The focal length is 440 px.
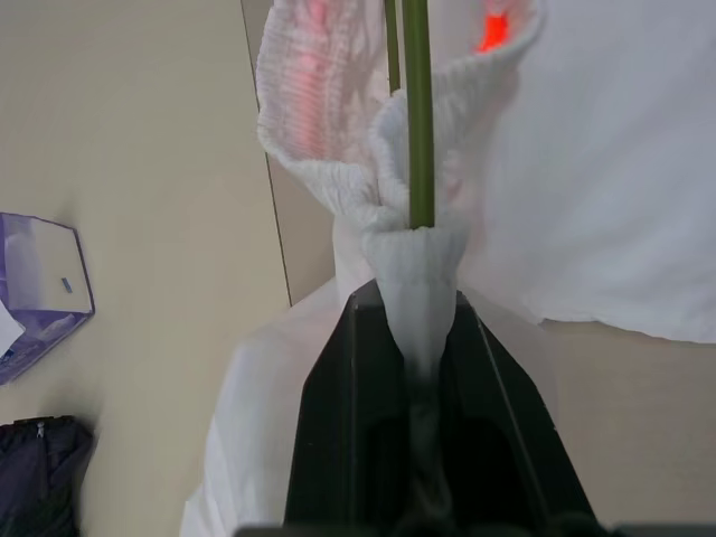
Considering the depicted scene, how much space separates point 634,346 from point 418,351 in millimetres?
165

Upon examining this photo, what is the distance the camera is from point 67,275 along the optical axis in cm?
34.3

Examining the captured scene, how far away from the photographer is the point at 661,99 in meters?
0.20

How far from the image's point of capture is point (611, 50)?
0.685ft

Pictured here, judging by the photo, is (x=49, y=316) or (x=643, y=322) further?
(x=49, y=316)

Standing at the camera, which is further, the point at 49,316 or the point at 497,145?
the point at 49,316

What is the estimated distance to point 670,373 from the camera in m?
0.18

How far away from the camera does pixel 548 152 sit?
0.21 m

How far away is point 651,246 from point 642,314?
0.099ft

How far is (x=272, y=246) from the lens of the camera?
274 millimetres

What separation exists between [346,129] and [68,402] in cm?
34.0

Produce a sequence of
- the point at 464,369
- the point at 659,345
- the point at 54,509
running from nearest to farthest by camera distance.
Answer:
the point at 464,369 → the point at 659,345 → the point at 54,509

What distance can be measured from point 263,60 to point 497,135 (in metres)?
0.13

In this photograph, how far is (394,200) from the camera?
7.2 cm

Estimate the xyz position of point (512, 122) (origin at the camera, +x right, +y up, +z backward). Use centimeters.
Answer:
(7.7, 7.3, -21.5)

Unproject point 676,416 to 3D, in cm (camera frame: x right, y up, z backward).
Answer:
(12.8, -5.9, -17.4)

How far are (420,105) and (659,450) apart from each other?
7.26 inches

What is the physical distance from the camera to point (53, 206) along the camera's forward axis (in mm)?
401

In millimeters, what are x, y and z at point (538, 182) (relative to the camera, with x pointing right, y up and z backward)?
(86, 42, -208)

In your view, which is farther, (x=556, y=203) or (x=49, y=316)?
(x=49, y=316)

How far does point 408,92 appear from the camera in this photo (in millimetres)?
63

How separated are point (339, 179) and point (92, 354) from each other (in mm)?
336

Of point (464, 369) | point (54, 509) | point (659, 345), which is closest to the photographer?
point (464, 369)
